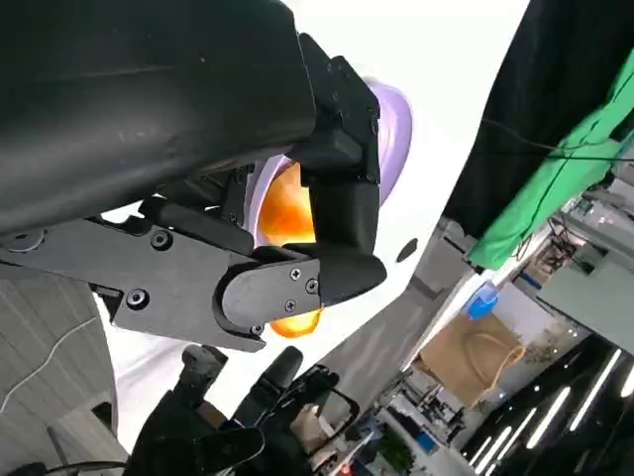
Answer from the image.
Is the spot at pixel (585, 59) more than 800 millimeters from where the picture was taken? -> No
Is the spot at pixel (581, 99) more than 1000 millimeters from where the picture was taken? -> No
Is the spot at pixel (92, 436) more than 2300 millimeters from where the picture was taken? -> No
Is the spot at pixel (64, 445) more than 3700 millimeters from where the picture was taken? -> No
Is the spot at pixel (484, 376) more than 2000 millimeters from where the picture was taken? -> No
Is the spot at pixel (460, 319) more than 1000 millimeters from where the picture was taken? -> Yes
